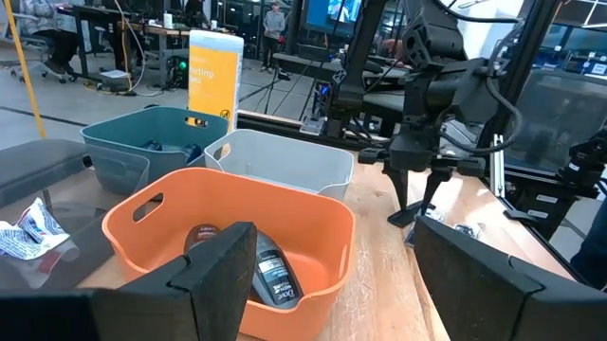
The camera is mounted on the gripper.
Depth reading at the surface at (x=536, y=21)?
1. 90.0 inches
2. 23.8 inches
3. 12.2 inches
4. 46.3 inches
2. 23.8 inches
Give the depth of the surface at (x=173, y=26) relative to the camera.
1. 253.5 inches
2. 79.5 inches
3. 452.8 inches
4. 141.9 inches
4. 141.9 inches
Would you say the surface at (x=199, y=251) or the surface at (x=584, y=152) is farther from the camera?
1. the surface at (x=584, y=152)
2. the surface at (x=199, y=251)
1. the surface at (x=584, y=152)
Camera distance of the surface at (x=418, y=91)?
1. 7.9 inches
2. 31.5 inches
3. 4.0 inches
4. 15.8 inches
4. 15.8 inches
